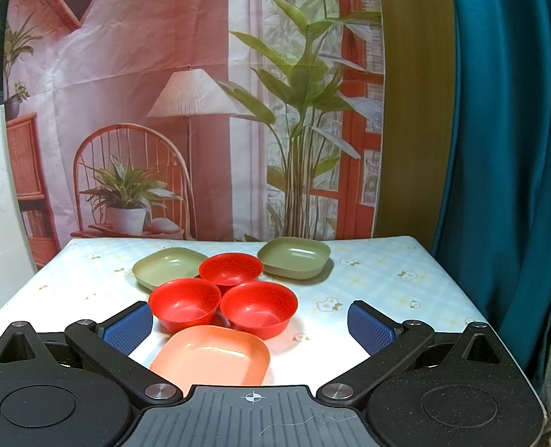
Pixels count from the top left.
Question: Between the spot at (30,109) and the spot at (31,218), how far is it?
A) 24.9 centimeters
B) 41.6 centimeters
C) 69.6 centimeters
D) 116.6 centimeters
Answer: B) 41.6 centimeters

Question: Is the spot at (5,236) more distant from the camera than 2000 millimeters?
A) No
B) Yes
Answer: A) No

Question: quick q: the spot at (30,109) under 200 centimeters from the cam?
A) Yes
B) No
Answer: A) Yes

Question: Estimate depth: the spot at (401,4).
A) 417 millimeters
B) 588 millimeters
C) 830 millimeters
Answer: B) 588 millimeters

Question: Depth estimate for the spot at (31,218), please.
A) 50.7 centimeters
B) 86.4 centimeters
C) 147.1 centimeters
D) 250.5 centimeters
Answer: B) 86.4 centimeters

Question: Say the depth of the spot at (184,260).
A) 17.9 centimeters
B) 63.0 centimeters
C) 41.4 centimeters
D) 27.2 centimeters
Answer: B) 63.0 centimeters

